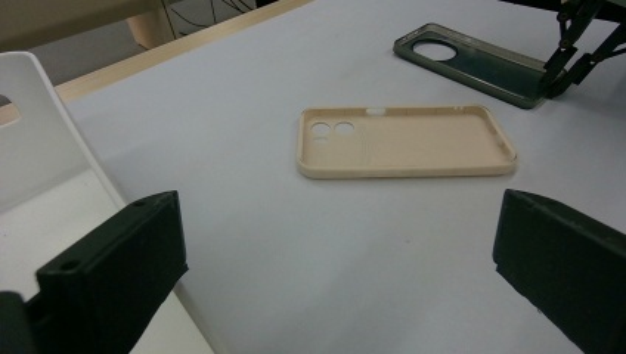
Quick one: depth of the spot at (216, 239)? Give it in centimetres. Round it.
21 cm
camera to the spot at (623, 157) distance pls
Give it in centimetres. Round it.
26 cm
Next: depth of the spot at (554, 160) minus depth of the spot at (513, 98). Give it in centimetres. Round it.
-5 cm
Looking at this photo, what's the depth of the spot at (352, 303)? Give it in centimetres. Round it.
18 cm
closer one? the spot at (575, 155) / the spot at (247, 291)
the spot at (247, 291)
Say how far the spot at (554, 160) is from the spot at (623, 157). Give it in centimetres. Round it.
6 cm
